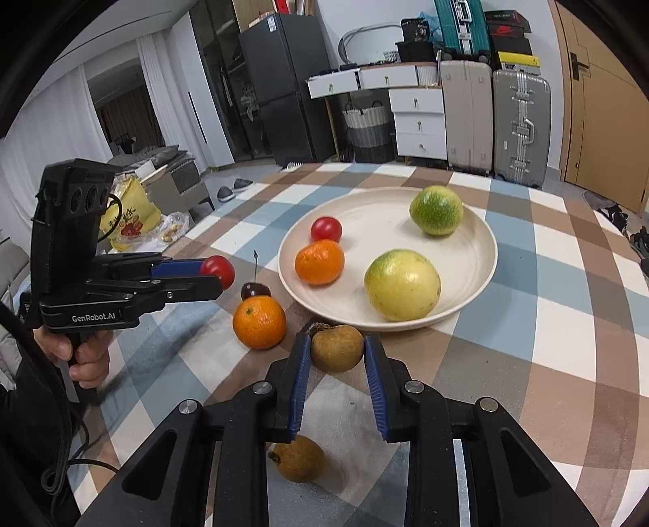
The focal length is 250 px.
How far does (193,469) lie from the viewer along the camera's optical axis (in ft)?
0.153

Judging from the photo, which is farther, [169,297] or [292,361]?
[169,297]

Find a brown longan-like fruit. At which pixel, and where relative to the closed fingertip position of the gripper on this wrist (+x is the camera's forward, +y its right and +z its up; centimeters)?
(337, 347), offset (0.3, -0.1, 0.0)

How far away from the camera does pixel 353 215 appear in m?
0.357

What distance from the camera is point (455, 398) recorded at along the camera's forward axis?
161 mm

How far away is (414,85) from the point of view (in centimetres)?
139.5

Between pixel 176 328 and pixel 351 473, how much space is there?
0.275 meters

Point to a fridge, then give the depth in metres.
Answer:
(284, 84), 1.883 metres

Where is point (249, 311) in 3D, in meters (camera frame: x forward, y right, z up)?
(0.211, -0.077, -0.027)

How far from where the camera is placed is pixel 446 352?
192mm

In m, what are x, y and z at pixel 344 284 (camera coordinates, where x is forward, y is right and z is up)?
(0.270, 0.009, -0.004)

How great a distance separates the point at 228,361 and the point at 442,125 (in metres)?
2.062

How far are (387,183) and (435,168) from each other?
1.773m

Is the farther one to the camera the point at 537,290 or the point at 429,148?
the point at 429,148

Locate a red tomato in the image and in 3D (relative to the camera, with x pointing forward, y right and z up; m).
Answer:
(219, 270), at (0.152, -0.077, 0.007)

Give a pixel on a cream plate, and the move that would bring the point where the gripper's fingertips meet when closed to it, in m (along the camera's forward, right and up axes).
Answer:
(478, 260), offset (0.115, 0.157, 0.060)

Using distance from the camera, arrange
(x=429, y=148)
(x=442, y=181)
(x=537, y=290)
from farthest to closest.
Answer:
1. (x=429, y=148)
2. (x=442, y=181)
3. (x=537, y=290)

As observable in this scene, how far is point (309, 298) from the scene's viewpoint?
255 mm

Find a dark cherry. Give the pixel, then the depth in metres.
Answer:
[255,290], 0.252 metres

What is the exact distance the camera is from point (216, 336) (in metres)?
0.258

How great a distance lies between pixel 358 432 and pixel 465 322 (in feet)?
0.445

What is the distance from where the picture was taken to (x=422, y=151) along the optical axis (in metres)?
1.807
